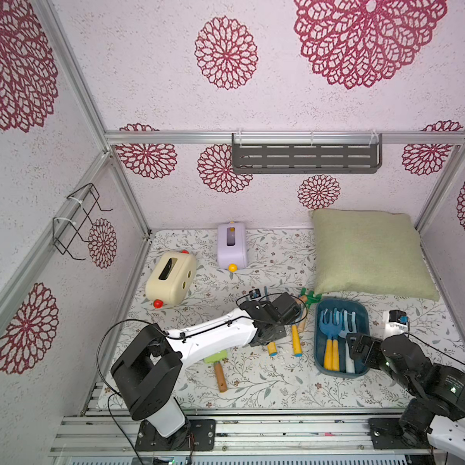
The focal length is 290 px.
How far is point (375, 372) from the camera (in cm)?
86.5
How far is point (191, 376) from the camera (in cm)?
85.4
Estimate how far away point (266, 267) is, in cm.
111.6
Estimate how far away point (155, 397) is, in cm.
44.8
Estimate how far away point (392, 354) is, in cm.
55.5
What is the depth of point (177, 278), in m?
0.96
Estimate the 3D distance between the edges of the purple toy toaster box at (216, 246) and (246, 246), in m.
0.11
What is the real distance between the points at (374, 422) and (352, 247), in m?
0.53
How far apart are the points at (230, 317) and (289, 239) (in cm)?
69.3
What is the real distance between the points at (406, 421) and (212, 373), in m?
0.53
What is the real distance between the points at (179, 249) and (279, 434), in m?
0.75
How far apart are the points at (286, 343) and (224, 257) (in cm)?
37.1
